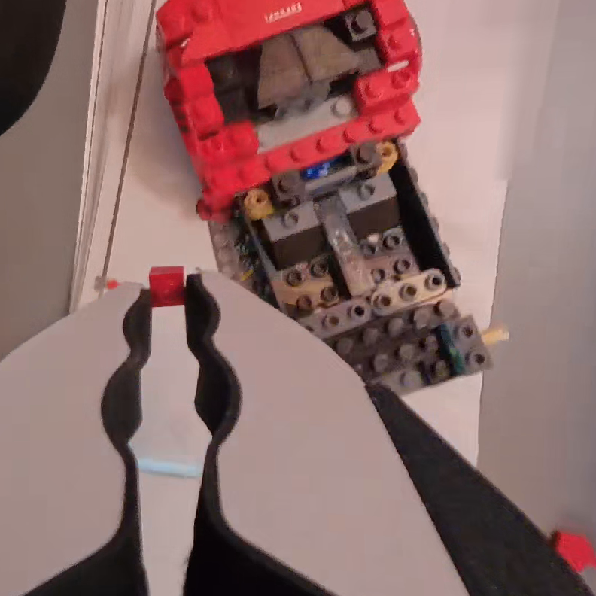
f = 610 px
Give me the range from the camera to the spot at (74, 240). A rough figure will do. I'd say 18 cm.
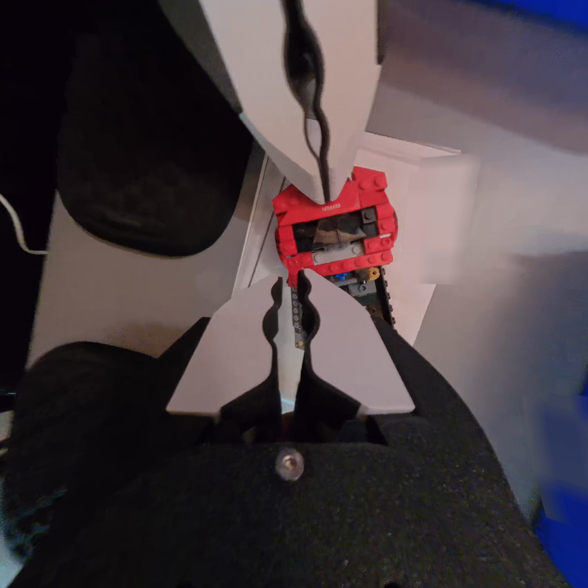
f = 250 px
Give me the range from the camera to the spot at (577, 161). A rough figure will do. I'd say 15 cm.
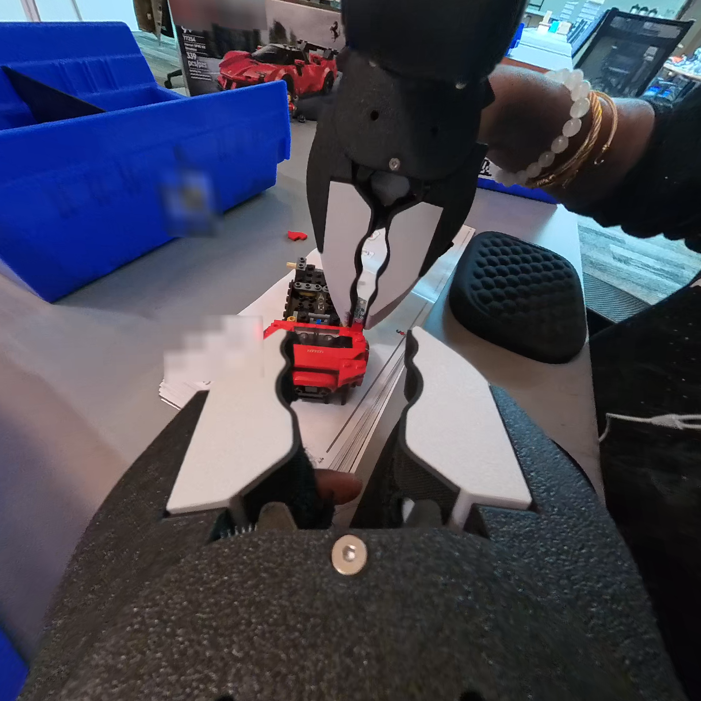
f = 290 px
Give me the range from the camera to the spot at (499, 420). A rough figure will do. I'd say 8 cm.
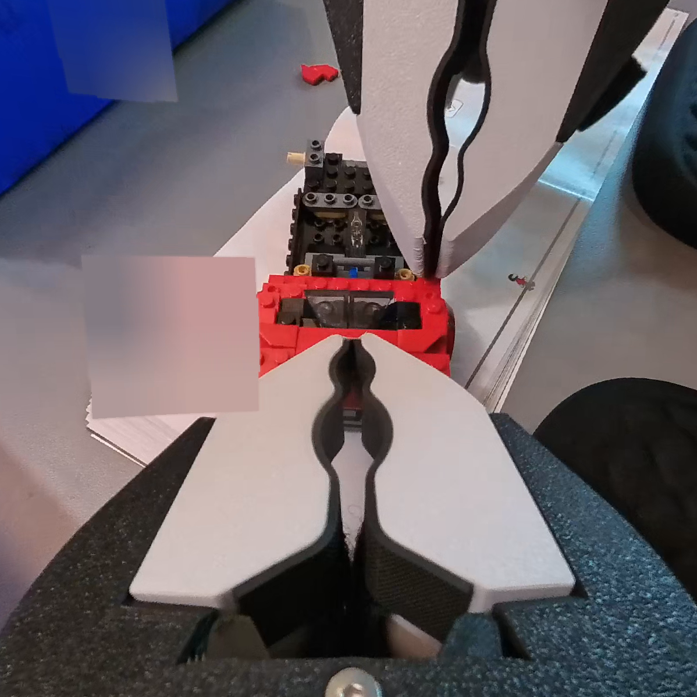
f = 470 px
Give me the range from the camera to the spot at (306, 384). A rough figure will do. I'd say 11 cm.
